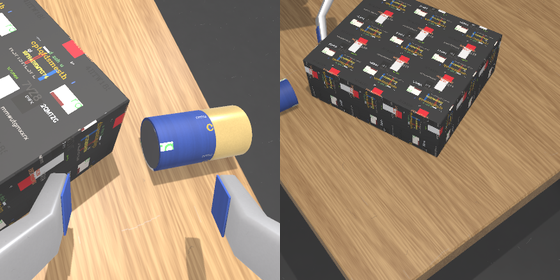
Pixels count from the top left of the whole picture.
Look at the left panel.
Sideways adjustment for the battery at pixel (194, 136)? Right 3.3 cm
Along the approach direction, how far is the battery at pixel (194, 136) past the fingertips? ~4.5 cm
